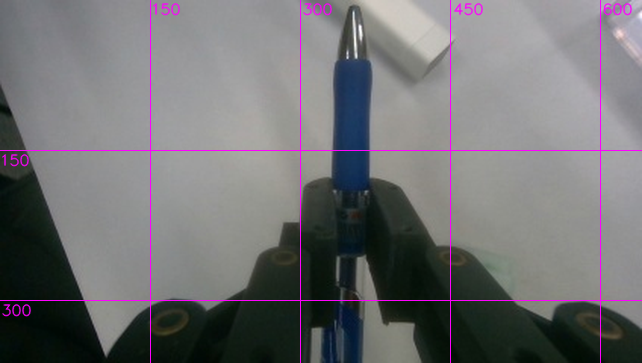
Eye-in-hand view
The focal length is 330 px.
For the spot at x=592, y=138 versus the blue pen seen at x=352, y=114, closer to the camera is the blue pen seen at x=352, y=114.
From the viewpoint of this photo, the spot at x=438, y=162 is 0.161 metres away.
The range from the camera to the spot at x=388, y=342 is 0.148 metres.
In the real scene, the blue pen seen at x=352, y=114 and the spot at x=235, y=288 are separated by 0.109 metres, point to point.
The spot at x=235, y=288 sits 0.155 metres from the camera.
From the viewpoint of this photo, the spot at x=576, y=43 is 0.169 metres away.
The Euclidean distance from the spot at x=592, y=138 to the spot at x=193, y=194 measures 0.199 metres.
